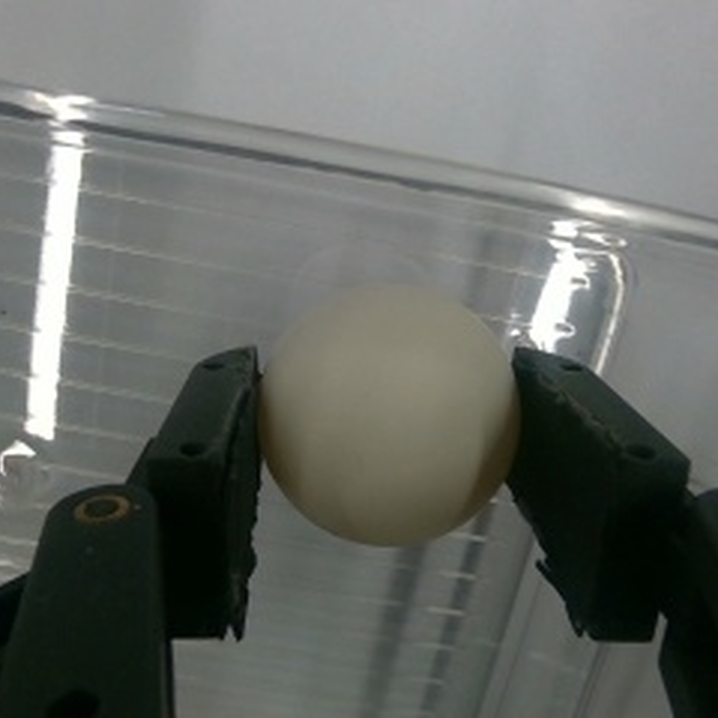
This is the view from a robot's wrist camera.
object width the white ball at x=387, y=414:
3.6 centimetres
